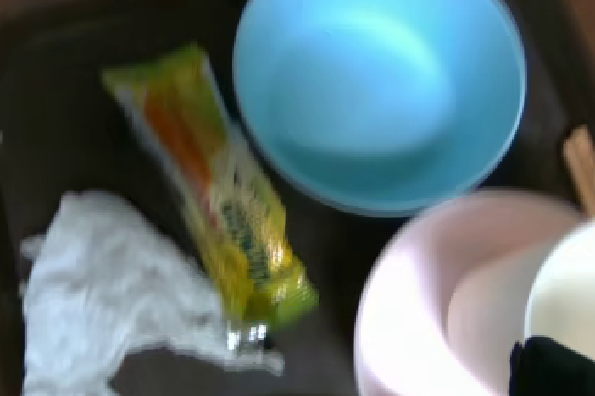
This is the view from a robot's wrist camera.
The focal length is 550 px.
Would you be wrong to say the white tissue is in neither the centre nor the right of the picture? no
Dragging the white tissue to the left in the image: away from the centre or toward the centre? away from the centre
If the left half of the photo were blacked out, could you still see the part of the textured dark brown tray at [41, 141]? no
